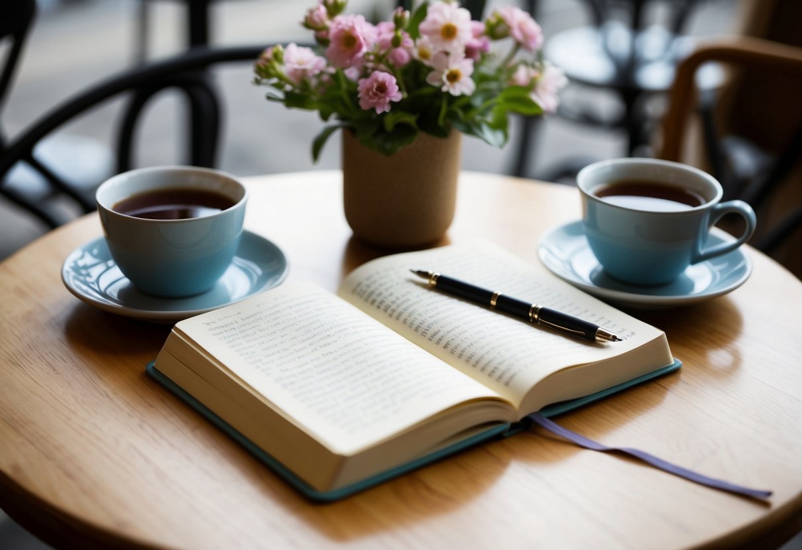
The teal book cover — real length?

11.4 inches

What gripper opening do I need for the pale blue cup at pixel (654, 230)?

3.2 inches

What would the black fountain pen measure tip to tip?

5.4 inches

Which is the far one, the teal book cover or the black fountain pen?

The black fountain pen

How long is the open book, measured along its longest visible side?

11.7 inches

